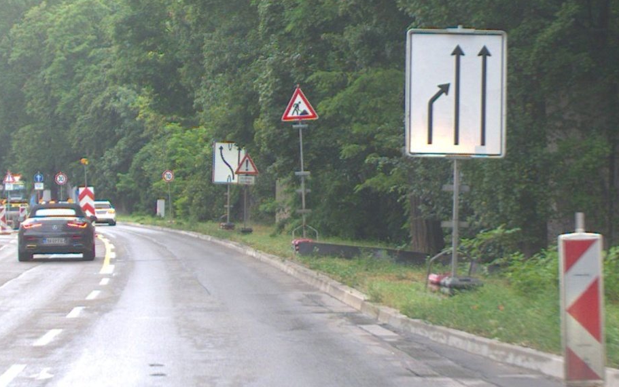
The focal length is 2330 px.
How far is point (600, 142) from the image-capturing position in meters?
37.3

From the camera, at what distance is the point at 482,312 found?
83.0 ft

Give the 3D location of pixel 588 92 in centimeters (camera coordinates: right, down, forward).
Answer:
(537, -193, 4501)

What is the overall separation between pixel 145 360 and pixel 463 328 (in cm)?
458

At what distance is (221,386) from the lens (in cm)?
1860

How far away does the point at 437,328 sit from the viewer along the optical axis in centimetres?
2605

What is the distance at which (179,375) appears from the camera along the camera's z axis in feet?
64.4

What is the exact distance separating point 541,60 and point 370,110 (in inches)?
620

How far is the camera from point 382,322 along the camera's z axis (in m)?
27.9

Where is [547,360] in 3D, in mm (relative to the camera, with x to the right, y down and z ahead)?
(2117, 1475, 20725)

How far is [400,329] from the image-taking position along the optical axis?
26.4 metres

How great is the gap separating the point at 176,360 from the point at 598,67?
1873 cm

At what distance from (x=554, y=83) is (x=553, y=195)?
5.93 ft

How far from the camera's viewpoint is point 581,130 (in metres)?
45.1

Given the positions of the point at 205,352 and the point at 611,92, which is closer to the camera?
the point at 205,352

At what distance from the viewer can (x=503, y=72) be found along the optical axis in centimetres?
2976

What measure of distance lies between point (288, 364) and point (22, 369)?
98.2 inches

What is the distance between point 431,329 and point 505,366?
5315mm

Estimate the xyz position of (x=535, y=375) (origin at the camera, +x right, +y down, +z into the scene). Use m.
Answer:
(1.92, 1.53, 19.83)
